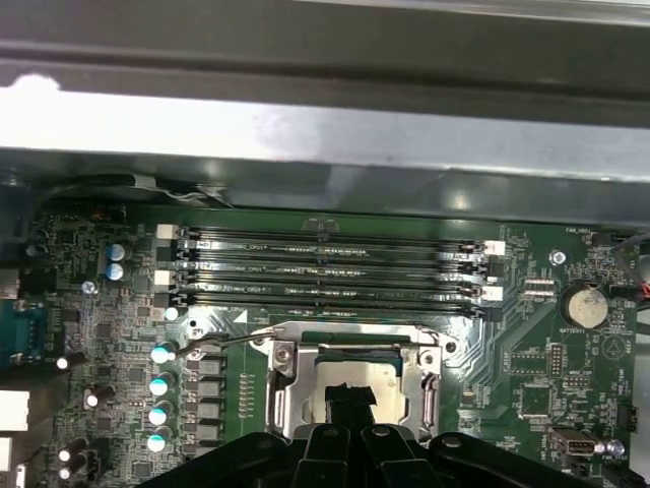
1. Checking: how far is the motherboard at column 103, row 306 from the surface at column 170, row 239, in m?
About 0.053 m.
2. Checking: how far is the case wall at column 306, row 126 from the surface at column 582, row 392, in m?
About 0.224 m.
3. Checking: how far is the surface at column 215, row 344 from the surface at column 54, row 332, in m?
About 0.080 m.
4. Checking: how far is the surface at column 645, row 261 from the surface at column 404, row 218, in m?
About 0.144 m.
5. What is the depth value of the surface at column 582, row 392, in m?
About 0.204 m.
